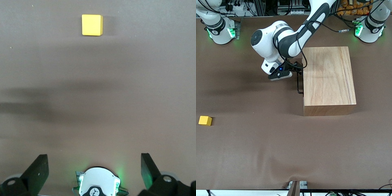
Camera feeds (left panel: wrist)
Q: Before I do anything, I need to know how wide the yellow block seen at x=92, y=25 is. Tell me briefly.
A: About 2.2 inches across.
